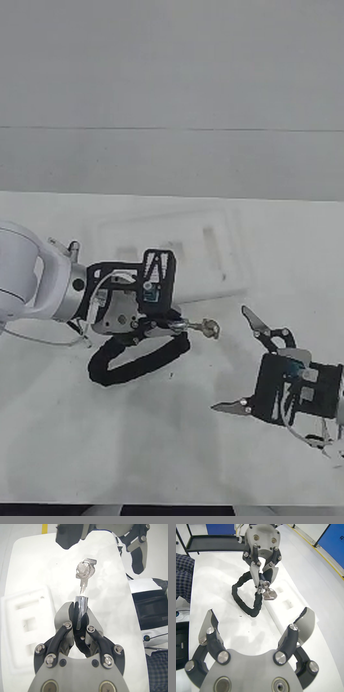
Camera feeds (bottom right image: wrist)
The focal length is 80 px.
camera range gap the point at (290, 530) over the point at (194, 651)	104 inches
the key at pixel (269, 594) distance to camera	5 inches
closer: the point at (277, 643) or the point at (298, 670)	the point at (298, 670)
